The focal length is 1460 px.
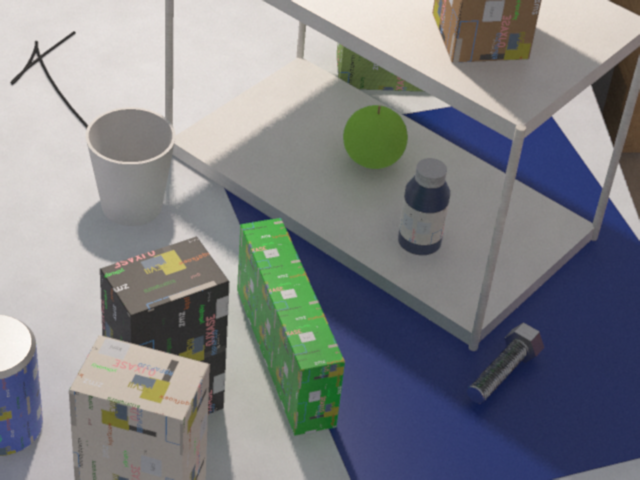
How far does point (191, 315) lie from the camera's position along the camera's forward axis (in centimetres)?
122.5

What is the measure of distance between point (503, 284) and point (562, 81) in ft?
0.844

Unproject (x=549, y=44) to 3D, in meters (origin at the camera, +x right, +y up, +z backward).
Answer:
(0.206, 0.176, -1.314)

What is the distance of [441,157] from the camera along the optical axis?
159.0cm

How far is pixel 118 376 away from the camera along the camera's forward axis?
1.116 metres

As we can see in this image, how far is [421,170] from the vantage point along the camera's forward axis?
1421mm

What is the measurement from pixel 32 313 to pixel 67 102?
321 mm

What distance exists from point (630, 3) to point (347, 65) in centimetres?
123.5

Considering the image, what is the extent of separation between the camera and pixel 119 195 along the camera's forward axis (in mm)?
1466

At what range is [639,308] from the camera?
1.468m

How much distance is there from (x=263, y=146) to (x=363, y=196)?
0.424ft

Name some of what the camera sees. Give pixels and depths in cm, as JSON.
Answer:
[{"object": "bolt", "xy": [506, 361], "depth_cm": 137.1}, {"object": "box", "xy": [289, 327], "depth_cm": 129.0}]

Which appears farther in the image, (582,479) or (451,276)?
(451,276)

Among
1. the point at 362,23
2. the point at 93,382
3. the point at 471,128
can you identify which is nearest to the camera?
the point at 93,382

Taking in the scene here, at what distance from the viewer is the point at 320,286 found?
1457 millimetres

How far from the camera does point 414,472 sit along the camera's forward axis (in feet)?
4.257

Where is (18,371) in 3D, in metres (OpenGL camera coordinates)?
(-0.250, -0.109, -1.213)

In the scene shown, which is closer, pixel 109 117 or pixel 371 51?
pixel 371 51
